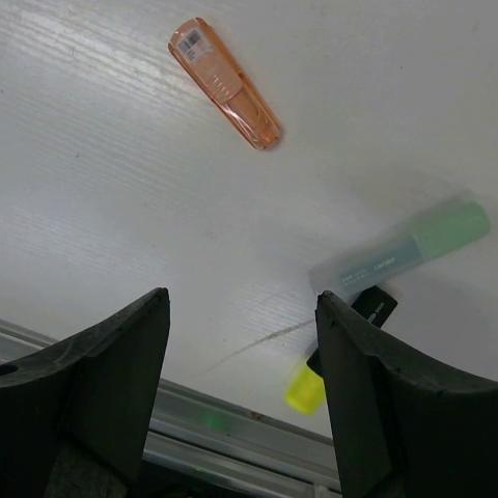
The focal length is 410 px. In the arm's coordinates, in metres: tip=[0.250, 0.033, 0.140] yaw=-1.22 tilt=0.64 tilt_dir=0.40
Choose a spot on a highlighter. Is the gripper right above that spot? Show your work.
Highlighter: pixel (306, 390)
Spot straight below the gripper: (256, 229)
Offset right in the picture ≈ 0.036 m
Offset up in the picture ≈ -0.113 m
Picture right, in the arm's axes = (cos(yaw), sin(yaw)) = (cos(-1.22), sin(-1.22)) = (0.344, -0.939)
Picture up, in the arm's axes = (-sin(yaw), cos(yaw)) = (0.939, 0.344)
Move = offset right × picture right + offset up × picture up = 0.036 × (0.344, -0.939) + (-0.113) × (0.939, 0.344) = (-0.094, -0.073) m
Goal = tip + move = (0.250, 0.033) + (-0.094, -0.073) = (0.156, -0.040) m
Length of the move = √((-0.094)² + (-0.073)²) = 0.119 m
Lined up (within 0.02 m)? 0.119 ≥ 0.02, so no
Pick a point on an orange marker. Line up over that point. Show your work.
Orange marker: pixel (224, 83)
Spot straight below the gripper: (256, 229)
Offset right in the picture ≈ -0.018 m
Offset up in the picture ≈ 0.091 m
Picture right, in the arm's axes = (cos(yaw), sin(yaw)) = (cos(-1.22), sin(-1.22)) = (0.344, -0.939)
Picture up, in the arm's axes = (-sin(yaw), cos(yaw)) = (0.939, 0.344)
Move = offset right × picture right + offset up × picture up = -0.018 × (0.344, -0.939) + 0.091 × (0.939, 0.344) = (0.079, 0.048) m
Goal = tip + move = (0.250, 0.033) + (0.079, 0.048) = (0.329, 0.081) m
Length of the move = √(0.079² + 0.048²) = 0.092 m
Lined up to begin with (within 0.02 m)? 0.092 ≥ 0.02, so no
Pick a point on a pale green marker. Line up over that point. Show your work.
Pale green marker: pixel (404, 248)
Spot straight below the gripper: (256, 229)
Offset right in the picture ≈ 0.096 m
Offset up in the picture ≈ -0.008 m
Picture right, in the arm's axes = (cos(yaw), sin(yaw)) = (cos(-1.22), sin(-1.22)) = (0.344, -0.939)
Picture up, in the arm's axes = (-sin(yaw), cos(yaw)) = (0.939, 0.344)
Move = offset right × picture right + offset up × picture up = 0.096 × (0.344, -0.939) + (-0.008) × (0.939, 0.344) = (0.026, -0.093) m
Goal = tip + move = (0.250, 0.033) + (0.026, -0.093) = (0.276, -0.060) m
Length of the move = √(0.026² + (-0.093)²) = 0.097 m
Lined up to begin with (within 0.02 m)? 0.097 ≥ 0.02, so no
